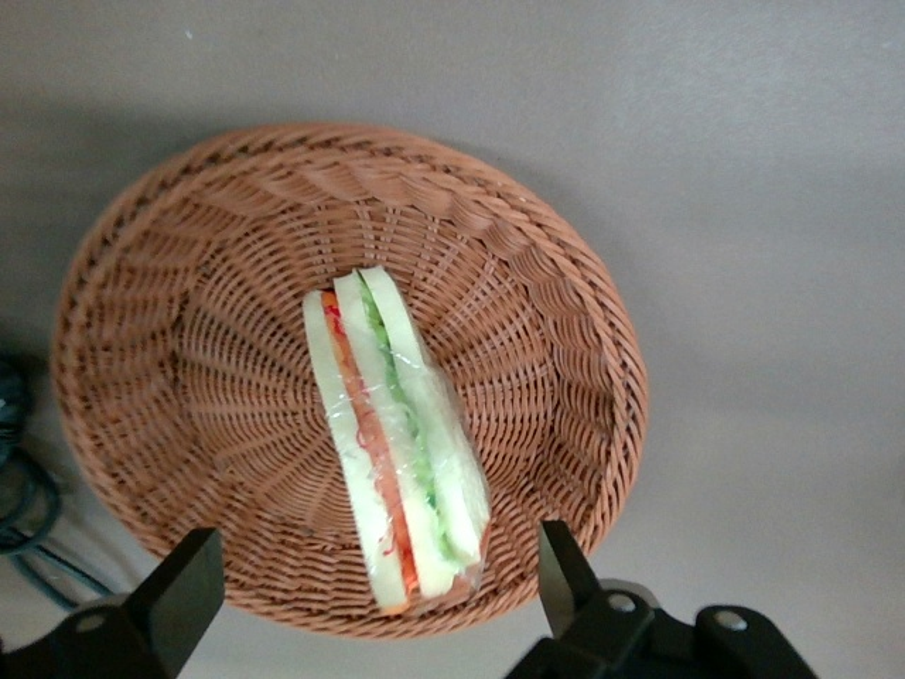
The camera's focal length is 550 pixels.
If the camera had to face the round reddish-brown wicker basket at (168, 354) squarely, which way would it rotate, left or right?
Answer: left
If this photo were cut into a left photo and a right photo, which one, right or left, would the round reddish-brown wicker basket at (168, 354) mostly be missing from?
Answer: right
